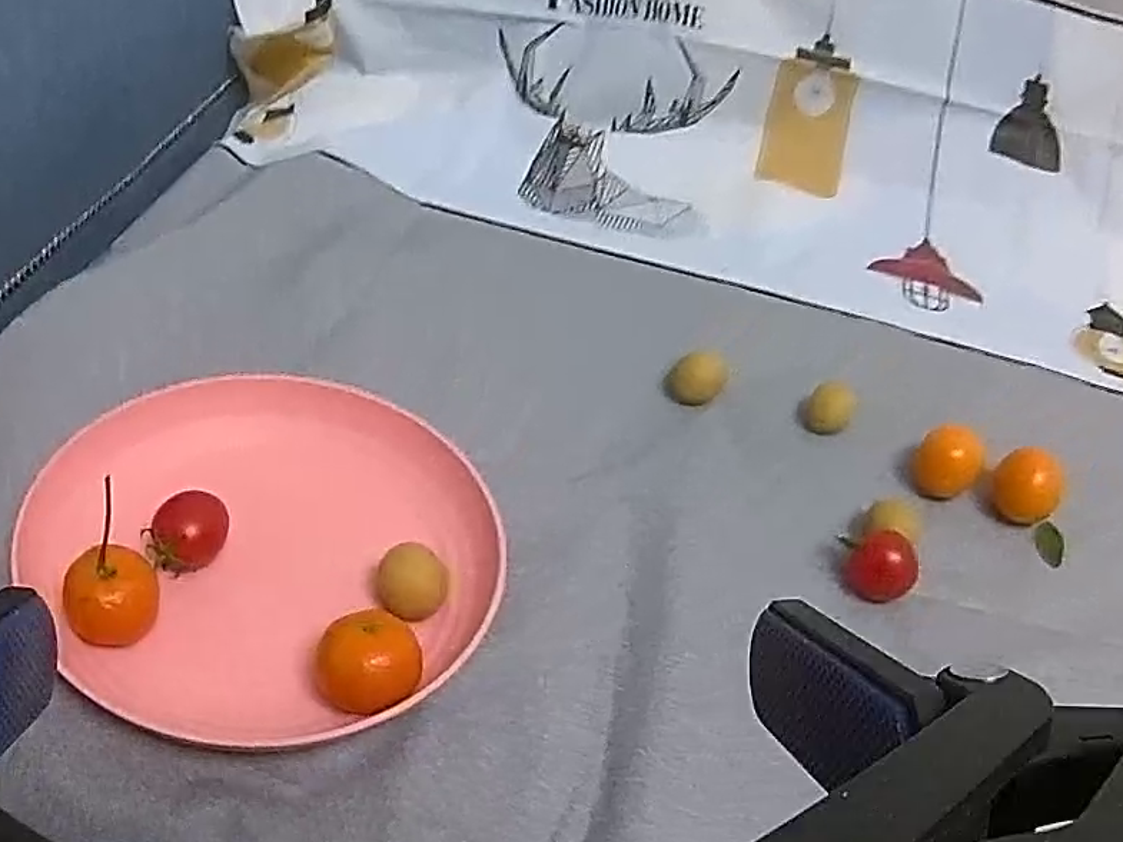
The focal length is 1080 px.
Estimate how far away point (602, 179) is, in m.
0.713
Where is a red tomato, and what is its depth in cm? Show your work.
Location: (189, 526)
Edge pixels: (169, 570), (208, 492)
Size in pixels = √((208 - 169)² + (570 - 492)²) = 87 px
Physical size ≈ 3.6 cm
Depth = focal length × physical size / size in pixels = 1080 × 3.6 / 87 = 44.7 cm
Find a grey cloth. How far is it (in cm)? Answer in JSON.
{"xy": [561, 752], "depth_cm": 38.0}
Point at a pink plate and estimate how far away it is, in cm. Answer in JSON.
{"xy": [275, 441], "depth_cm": 49.4}
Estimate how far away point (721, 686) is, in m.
0.402
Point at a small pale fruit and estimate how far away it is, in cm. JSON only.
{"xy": [891, 521], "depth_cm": 45.5}
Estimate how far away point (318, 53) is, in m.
0.786
